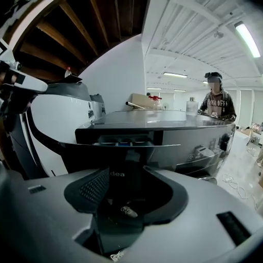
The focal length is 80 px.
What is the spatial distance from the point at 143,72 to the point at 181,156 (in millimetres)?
1734

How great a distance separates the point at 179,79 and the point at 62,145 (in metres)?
5.49

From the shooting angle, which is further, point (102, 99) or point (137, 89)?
point (137, 89)

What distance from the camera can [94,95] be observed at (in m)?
0.97

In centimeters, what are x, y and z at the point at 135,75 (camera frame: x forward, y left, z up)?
(134.5, -9.8, 112.1)

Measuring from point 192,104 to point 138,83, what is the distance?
1351 mm

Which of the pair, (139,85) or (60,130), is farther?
(139,85)

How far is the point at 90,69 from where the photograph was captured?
1.15 metres

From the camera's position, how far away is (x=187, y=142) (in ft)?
0.52

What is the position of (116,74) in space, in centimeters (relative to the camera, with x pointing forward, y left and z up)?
(128.2, 27.3, 111.3)

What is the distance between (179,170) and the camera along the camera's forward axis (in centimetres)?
15.7

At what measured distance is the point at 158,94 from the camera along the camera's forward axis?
5.62 meters

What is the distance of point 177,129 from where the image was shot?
15.1 cm

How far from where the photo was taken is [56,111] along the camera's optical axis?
0.27 metres

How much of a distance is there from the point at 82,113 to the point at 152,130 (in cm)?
41.1

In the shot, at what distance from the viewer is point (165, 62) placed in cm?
234.7

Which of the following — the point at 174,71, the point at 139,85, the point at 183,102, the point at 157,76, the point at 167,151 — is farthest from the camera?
the point at 183,102
